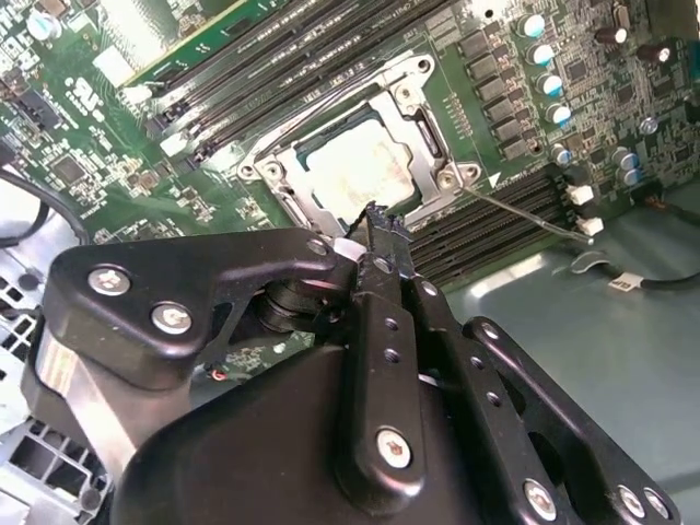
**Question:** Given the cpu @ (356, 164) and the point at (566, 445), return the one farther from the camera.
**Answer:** the cpu @ (356, 164)

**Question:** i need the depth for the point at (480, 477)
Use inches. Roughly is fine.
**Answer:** about 3 inches

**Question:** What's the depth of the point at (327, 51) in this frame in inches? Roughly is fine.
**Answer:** about 7 inches

